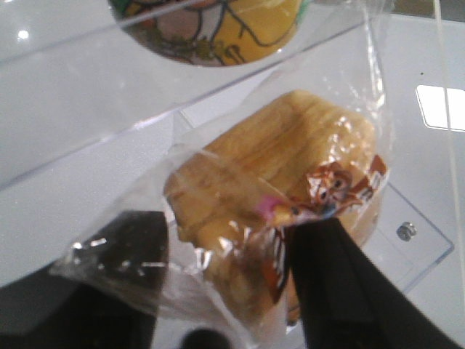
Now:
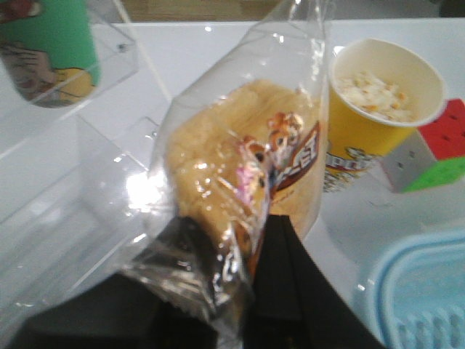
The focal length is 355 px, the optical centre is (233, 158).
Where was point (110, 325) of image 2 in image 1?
on the gripper
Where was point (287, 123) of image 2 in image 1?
moved
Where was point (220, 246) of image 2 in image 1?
moved
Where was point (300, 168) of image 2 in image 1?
moved
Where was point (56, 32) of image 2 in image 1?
out of view
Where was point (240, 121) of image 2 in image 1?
moved
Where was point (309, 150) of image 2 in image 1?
moved
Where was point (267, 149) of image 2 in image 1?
moved
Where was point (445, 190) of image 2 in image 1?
out of view
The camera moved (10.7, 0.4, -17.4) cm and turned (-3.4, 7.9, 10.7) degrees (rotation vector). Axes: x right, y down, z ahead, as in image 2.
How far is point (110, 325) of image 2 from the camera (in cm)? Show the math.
In image 1: it moves with the camera, so can't triangulate
Depth: about 6.2 cm
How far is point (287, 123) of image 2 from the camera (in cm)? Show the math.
In image 1: it moved, so can't triangulate
Depth: about 12.2 cm
